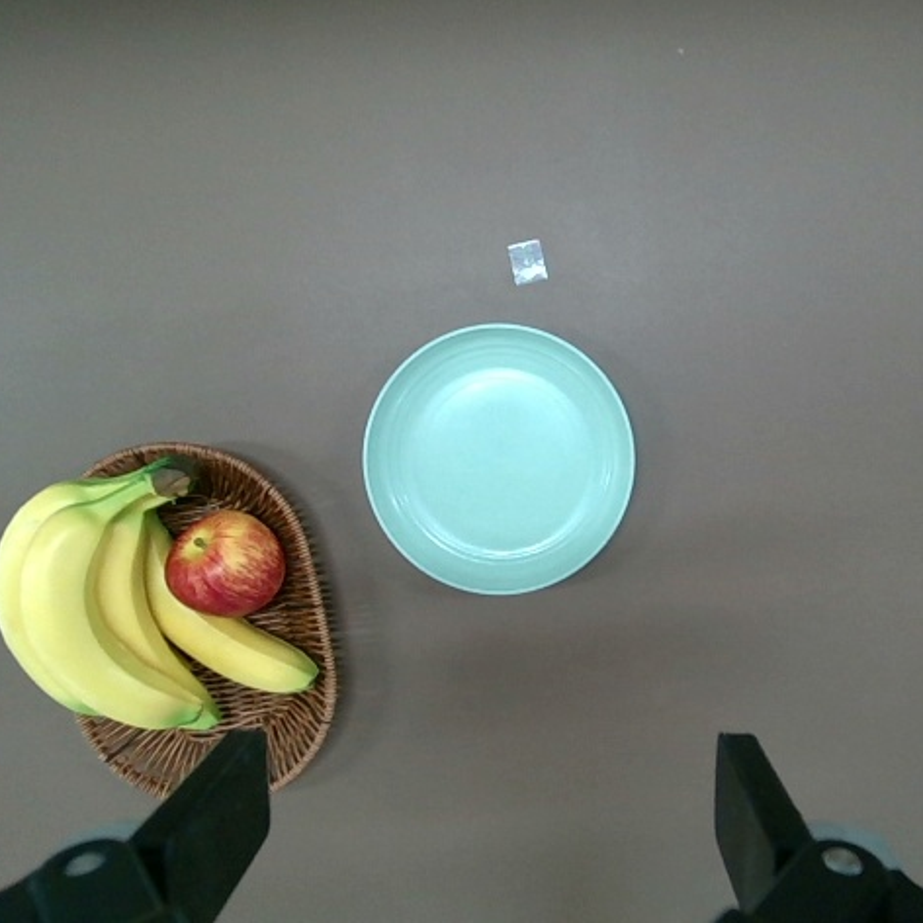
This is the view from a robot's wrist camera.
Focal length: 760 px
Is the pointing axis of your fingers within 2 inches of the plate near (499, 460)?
yes
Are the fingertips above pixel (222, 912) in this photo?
Yes.
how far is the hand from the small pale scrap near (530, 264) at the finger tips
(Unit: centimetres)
It's 44.8 centimetres.
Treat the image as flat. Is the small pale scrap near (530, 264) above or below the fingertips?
The small pale scrap near (530, 264) appears above the fingertips in the image.
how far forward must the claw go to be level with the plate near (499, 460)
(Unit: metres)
About 0.408 metres.
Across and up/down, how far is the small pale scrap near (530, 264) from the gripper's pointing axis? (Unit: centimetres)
Go 0.1 centimetres right and 17.3 centimetres up.
